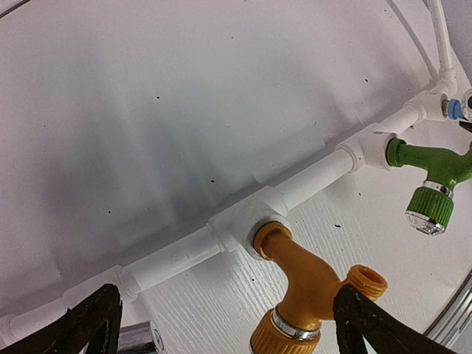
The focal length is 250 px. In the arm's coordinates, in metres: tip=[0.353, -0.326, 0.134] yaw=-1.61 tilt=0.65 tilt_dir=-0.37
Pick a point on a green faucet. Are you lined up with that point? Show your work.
Green faucet: pixel (428, 213)
Spot straight below the gripper: (200, 256)
Error right in the picture ≈ 0.153 m
Error up in the picture ≈ 0.028 m
Picture right, in the arm's axes = (cos(yaw), sin(yaw)) = (cos(-1.61), sin(-1.61)) = (-0.039, -0.999)
Picture up, in the arm's axes = (-sin(yaw), cos(yaw)) = (0.999, -0.039)
Move = error right × picture right + error up × picture up = 0.153 × (-0.039, -0.999) + 0.028 × (0.999, -0.039) = (0.022, -0.154) m
New position = tip + move = (0.353, -0.326) + (0.022, -0.154) = (0.375, -0.480) m
Length of the move = √(0.022² + (-0.154)²) = 0.156 m
Lined up (within 0.02 m)? 0.156 ≥ 0.02, so no
